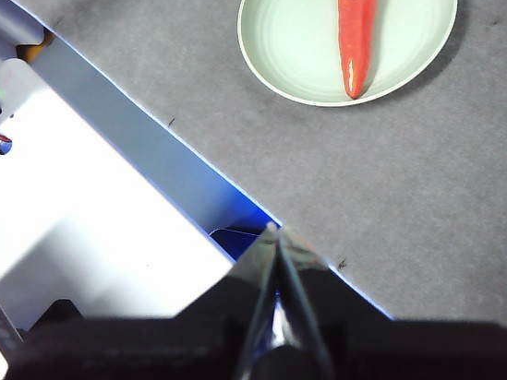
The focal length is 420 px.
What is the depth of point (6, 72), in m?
0.642
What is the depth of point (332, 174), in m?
0.361
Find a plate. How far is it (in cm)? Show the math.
Position in the image: (286, 27)
Edges: (238, 21), (453, 21)
Span in pixels = 453 - 238 = 215 px
Actual span ≈ 19.5 cm
Distance = focal length · actual span / span in pixels = 420 · 19.5 / 215 = 38.1 cm
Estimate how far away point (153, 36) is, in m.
0.460
